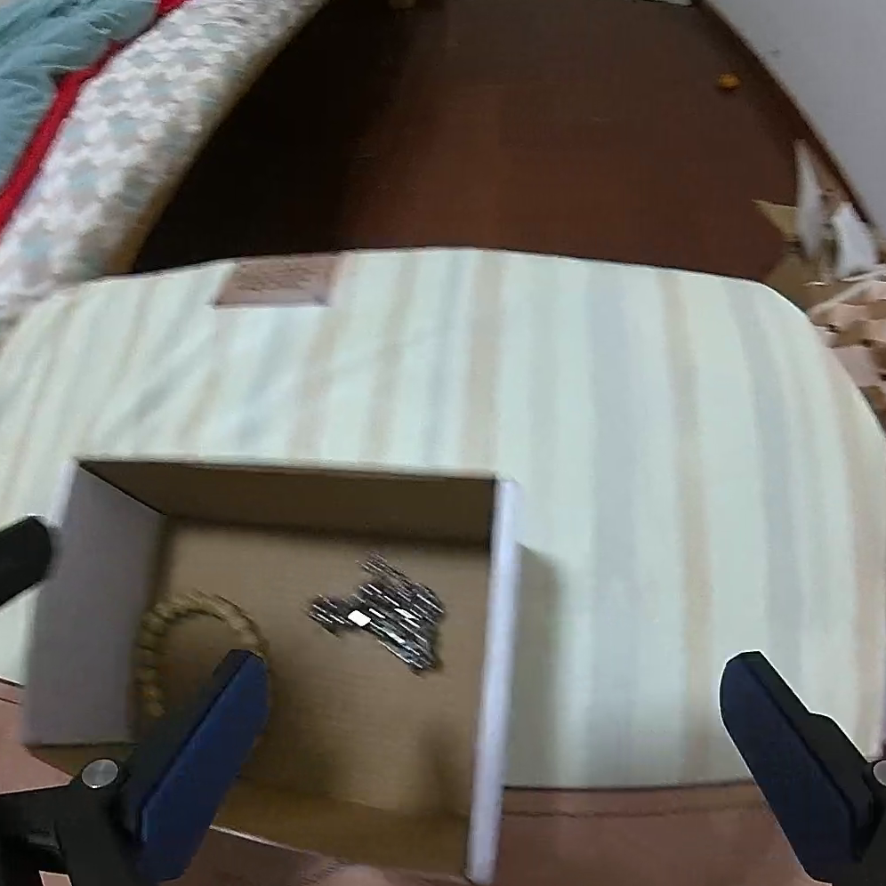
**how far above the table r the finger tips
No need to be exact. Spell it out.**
eighty-seven millimetres

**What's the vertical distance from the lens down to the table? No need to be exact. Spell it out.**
two hundred twenty-one millimetres

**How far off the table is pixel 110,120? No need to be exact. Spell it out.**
twenty millimetres

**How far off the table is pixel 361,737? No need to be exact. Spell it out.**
zero millimetres

